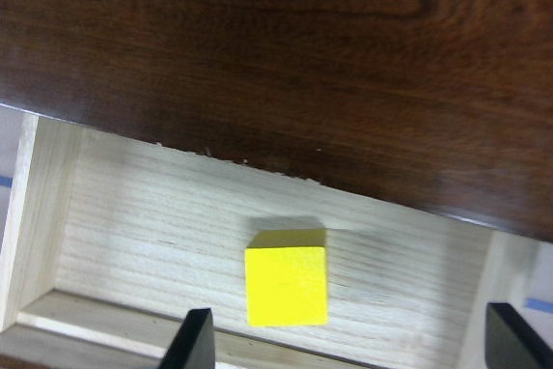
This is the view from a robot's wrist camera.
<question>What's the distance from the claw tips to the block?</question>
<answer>Right now, the block is 11.6 centimeters from the gripper tips.</answer>
